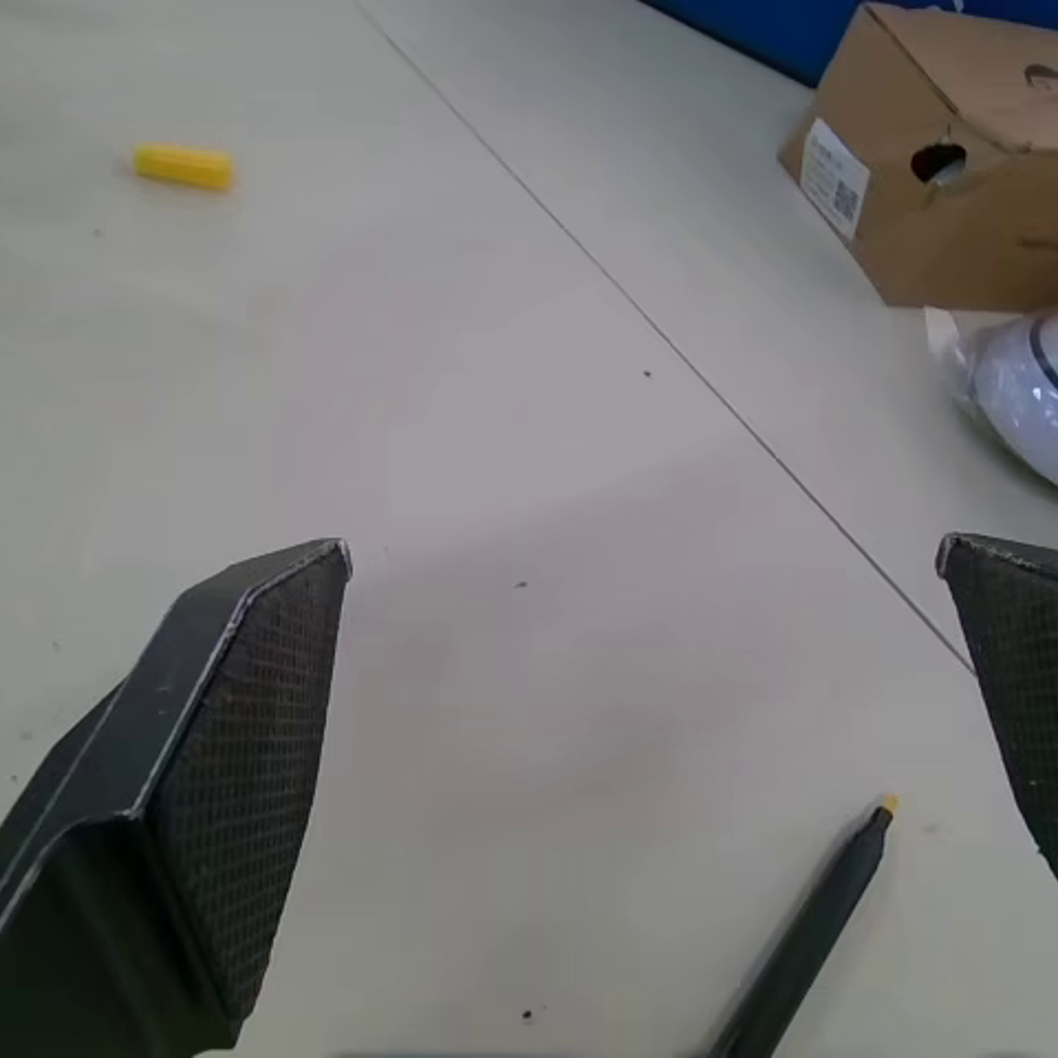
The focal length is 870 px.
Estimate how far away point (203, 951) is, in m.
0.064
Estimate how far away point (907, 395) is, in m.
0.344
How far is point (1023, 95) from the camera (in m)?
0.355
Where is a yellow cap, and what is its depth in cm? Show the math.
Pixel: (173, 164)
Endpoints: (136, 158), (232, 172)
Size in pixels = √((232 − 136)² + (172 − 158)²) = 97 px
Actual size ≈ 3.2 cm
Depth = focal length × actual size / size in pixels = 870 × 3.2 / 97 = 28.7 cm
